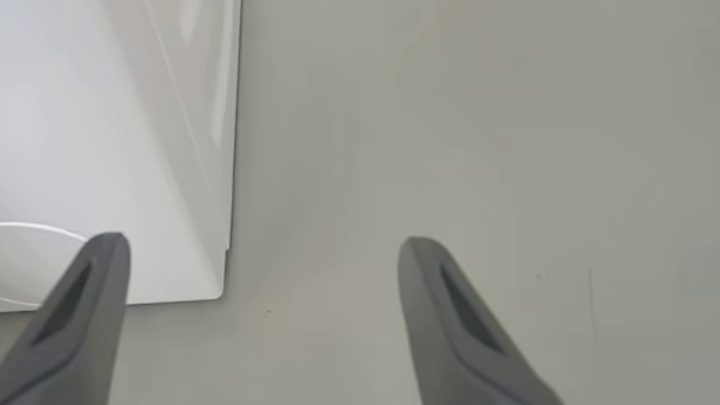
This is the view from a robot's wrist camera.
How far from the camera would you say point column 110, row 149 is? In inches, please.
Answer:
It's roughly 11.7 in from the lens.
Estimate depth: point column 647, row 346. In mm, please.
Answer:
Roughly 432 mm from the viewpoint.
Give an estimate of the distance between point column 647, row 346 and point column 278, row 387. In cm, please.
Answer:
Roughly 21.4 cm in a straight line.
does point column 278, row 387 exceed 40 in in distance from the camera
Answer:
No.
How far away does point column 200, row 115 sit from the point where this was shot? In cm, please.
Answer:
Approximately 39.3 cm.
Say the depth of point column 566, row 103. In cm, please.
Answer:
About 53.9 cm from the camera.
